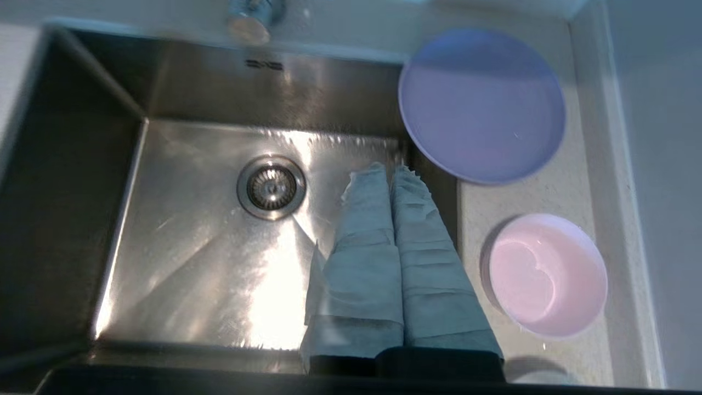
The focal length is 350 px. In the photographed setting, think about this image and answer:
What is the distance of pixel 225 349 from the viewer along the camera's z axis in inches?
20.82

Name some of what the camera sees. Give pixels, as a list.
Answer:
- smaller pale pink bowl [547, 274]

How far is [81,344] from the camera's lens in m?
0.491

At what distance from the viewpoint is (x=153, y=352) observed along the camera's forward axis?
0.520m

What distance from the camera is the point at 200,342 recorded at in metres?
0.532

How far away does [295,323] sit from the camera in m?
0.552

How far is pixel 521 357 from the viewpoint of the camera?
0.363 meters
